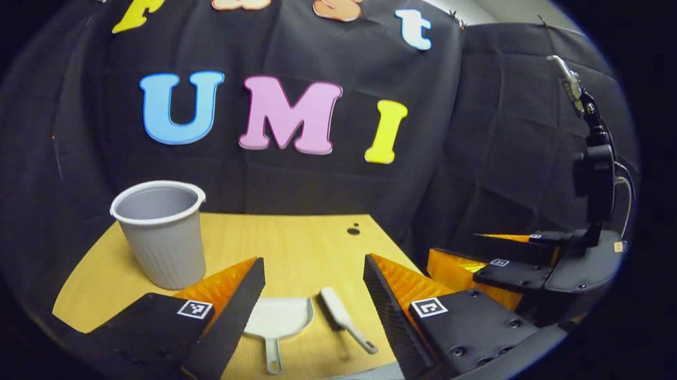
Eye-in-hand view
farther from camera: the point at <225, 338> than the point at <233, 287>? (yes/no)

No

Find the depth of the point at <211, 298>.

Close to 8.1 centimetres.

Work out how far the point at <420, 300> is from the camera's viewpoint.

Looks like 7.9 centimetres.

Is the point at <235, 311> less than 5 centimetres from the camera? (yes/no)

No

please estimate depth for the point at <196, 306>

Approximately 6.2 centimetres.

